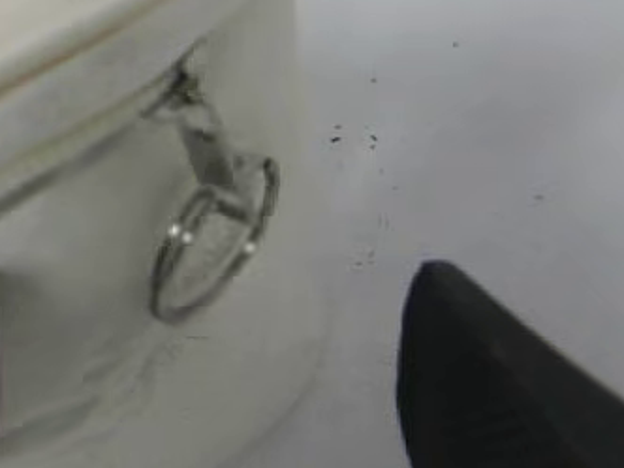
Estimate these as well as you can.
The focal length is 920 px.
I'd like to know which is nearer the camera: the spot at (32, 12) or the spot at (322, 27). the spot at (32, 12)
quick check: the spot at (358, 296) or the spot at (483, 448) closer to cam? the spot at (483, 448)
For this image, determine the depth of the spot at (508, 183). 10 in
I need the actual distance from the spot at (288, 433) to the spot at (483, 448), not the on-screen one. 6 in
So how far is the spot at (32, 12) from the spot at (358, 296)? 6 in
